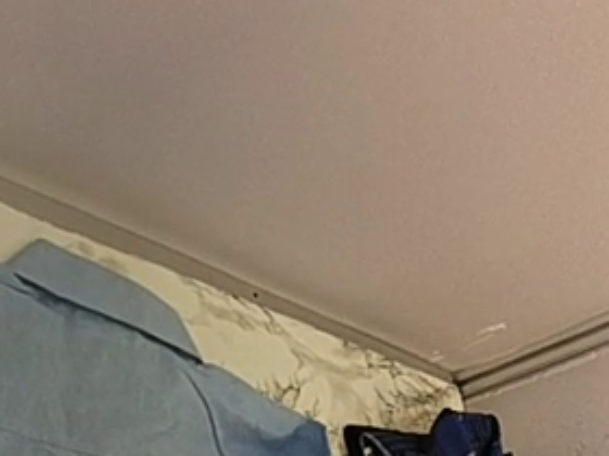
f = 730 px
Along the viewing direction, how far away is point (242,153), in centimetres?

Point (242,153) sits about 49.2 centimetres away.

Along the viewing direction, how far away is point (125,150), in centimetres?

Point (125,150) sits about 47.3 centimetres away.

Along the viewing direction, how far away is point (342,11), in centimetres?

Point (342,11) sits about 40.3 centimetres away.

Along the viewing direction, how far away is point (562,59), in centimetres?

Point (562,59) sits about 45.5 centimetres away.

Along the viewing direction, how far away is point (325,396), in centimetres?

Point (325,396) sits about 63.3 centimetres away.

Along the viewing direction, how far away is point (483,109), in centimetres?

Point (483,109) sits about 48.9 centimetres away.

